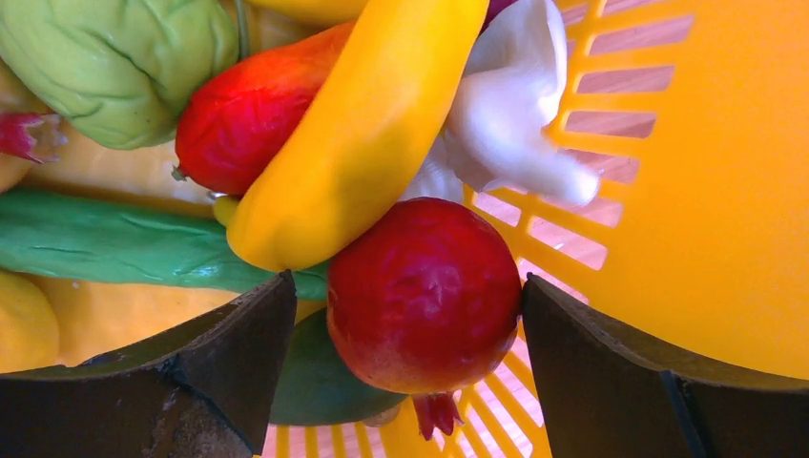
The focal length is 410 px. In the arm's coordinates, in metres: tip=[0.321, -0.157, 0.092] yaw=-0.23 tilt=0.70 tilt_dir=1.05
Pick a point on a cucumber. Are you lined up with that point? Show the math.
Cucumber: at (72, 238)
Where the gripper would land if lowered straight down: (408, 280)
Error right in the image ≈ -0.126 m
Error up in the image ≈ 0.010 m
Image right, in the arm's axes = (cos(yaw), sin(yaw)) = (cos(-0.23), sin(-0.23)) = (0.974, -0.228)
Image up, in the arm's axes = (-sin(yaw), cos(yaw)) = (0.228, 0.974)
Move = error right × image right + error up × image up = -0.126 × (0.974, -0.228) + 0.010 × (0.228, 0.974) = (-0.120, 0.038) m
New position = tip + move = (0.321, -0.157) + (-0.120, 0.038) = (0.201, -0.119) m
Length of the move = √((-0.120)² + 0.038²) = 0.126 m
Lined up (within 0.02 m)? 0.126 ≥ 0.02, so no
